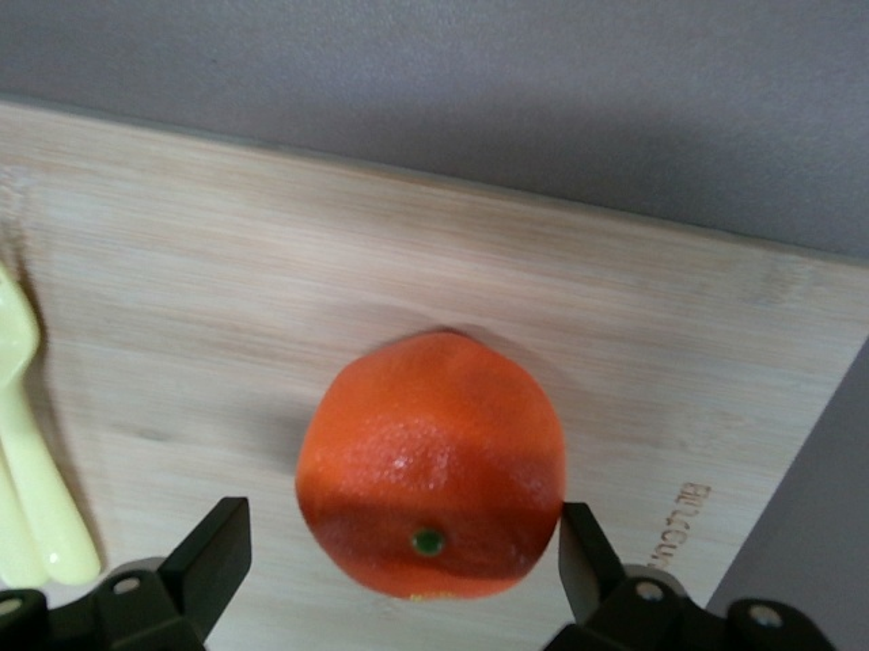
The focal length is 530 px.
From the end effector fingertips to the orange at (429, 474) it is 0.05 m.
